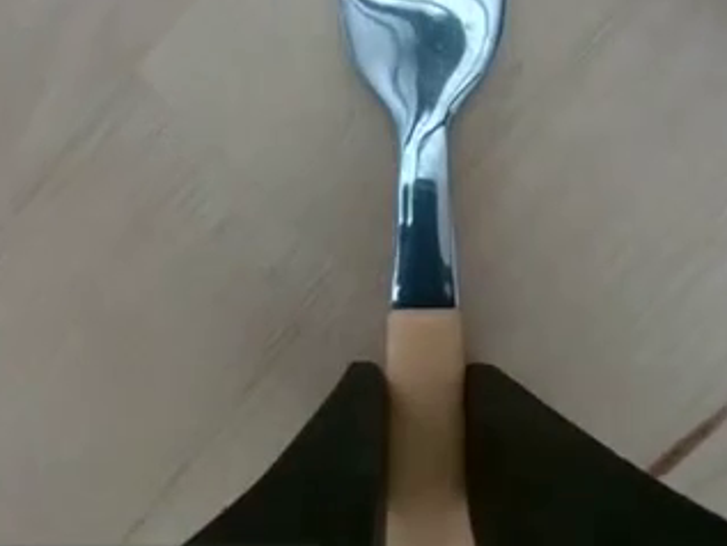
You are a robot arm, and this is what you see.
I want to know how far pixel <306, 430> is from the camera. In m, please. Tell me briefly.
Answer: Roughly 0.081 metres from the viewpoint.
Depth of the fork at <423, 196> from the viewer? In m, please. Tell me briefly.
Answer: Depth: 0.107 metres.
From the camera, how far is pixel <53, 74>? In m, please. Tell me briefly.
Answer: Around 0.113 metres.
